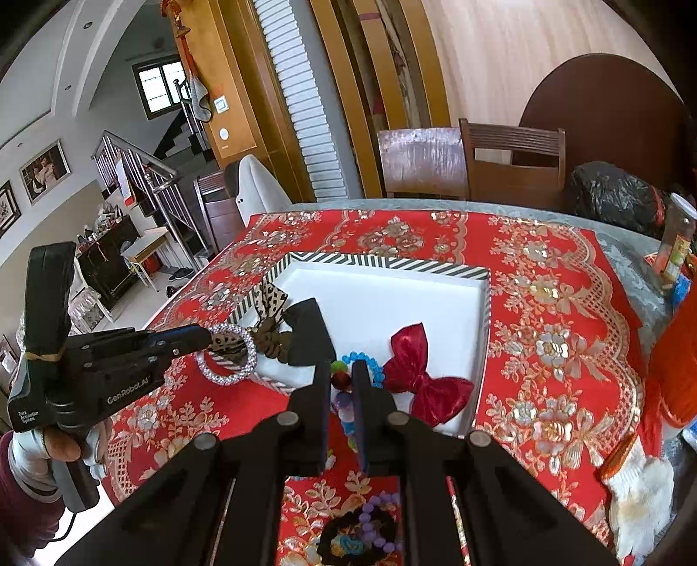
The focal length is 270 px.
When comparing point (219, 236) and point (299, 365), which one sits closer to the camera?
point (299, 365)

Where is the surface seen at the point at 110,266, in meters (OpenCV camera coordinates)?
(-2.843, -0.395, 2.447)

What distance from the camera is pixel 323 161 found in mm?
1138

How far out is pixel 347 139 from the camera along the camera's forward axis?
44.44 inches

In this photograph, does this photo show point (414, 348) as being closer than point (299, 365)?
Yes

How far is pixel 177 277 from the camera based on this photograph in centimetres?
242.0

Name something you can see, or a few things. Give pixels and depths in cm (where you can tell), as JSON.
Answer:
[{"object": "tray", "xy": [382, 261], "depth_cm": 38.4}, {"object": "bangle", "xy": [228, 379]}, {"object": "multicoloured bead bracelet", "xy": [339, 379]}, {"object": "dark scrunchie", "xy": [353, 539]}]

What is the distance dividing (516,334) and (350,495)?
25.5cm

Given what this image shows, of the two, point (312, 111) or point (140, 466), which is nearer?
point (140, 466)

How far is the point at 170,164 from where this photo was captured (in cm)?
275.1

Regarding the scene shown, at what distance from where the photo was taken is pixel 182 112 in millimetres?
3153

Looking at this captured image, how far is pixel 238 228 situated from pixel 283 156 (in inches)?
16.40

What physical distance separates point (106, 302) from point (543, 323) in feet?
12.35

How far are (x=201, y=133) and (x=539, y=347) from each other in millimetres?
4170

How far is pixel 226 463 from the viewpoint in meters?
0.06

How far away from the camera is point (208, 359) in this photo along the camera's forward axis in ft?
1.18

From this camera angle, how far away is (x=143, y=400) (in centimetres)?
32.3

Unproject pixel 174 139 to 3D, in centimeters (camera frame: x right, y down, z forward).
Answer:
(-281.2, -273.4, 337.3)
